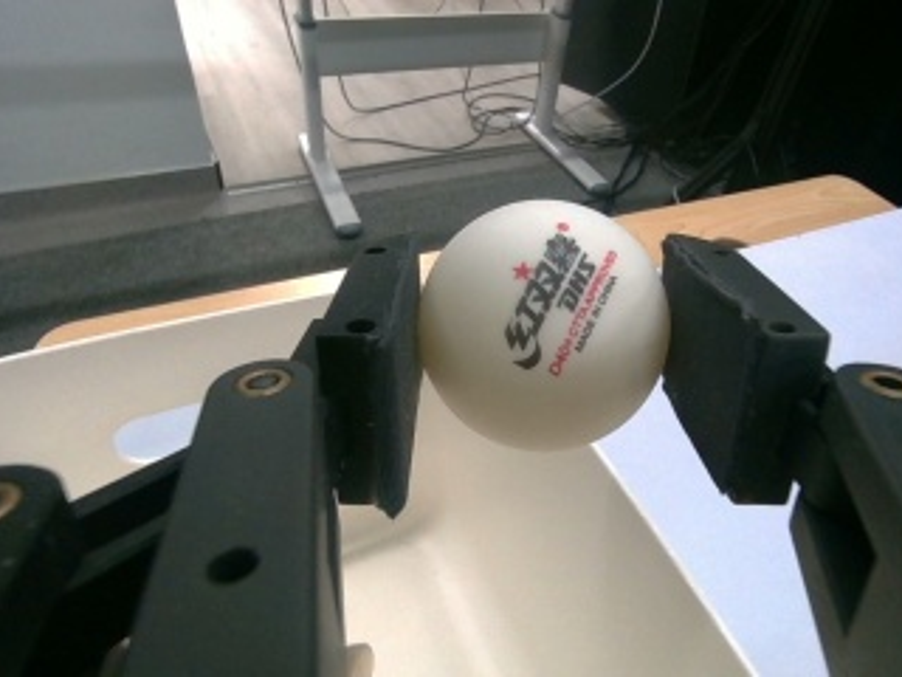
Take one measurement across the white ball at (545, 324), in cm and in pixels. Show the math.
Physical span ≈ 4.5 cm
Opposite edges: (545, 201), (545, 449)
Span in pixels = 449 - 201 = 248 px
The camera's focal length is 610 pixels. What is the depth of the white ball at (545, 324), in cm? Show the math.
Depth = focal length * physical span / span in pixels = 610 * 4.5 / 248 = 11.1 cm
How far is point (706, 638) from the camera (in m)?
0.15
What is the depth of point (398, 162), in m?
1.96
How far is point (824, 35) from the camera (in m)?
1.44
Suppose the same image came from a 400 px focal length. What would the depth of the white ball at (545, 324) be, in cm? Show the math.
Depth = focal length * physical span / span in pixels = 400 * 4.5 / 248 = 7.3 cm
